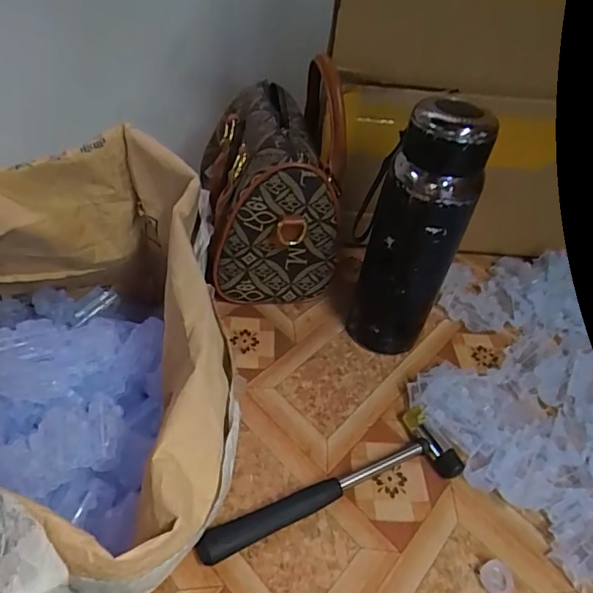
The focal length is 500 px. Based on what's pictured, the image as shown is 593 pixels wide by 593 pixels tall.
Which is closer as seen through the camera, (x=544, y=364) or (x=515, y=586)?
(x=515, y=586)

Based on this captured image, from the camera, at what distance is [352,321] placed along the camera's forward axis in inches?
19.46

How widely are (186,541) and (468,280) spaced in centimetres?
43.0

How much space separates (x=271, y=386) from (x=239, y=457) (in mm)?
77

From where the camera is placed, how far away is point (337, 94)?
48.3 cm

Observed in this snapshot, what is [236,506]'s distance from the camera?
358 millimetres

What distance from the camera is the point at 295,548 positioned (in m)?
0.34

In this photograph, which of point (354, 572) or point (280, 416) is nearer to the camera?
point (354, 572)

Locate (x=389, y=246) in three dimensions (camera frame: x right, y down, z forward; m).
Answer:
(0.077, -0.042, 0.416)

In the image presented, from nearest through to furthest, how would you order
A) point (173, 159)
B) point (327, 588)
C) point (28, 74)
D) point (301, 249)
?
point (327, 588), point (301, 249), point (173, 159), point (28, 74)

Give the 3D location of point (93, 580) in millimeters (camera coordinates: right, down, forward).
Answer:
(-111, 154, 272)

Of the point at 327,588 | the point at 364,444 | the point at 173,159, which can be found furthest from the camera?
the point at 173,159

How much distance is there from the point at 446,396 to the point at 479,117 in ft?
0.73

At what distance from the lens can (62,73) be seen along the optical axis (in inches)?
41.87

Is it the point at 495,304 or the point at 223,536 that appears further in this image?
the point at 495,304

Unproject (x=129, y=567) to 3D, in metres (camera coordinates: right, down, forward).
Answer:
(-0.089, 0.145, 0.267)

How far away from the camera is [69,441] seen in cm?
43.8

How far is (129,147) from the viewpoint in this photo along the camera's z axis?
23.74 inches

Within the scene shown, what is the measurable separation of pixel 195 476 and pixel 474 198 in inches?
11.11

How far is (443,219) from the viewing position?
1.255 ft

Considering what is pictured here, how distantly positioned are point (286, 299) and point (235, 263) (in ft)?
0.23

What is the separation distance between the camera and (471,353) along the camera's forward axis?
1.667 ft

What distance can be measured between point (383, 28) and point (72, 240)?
1.460ft
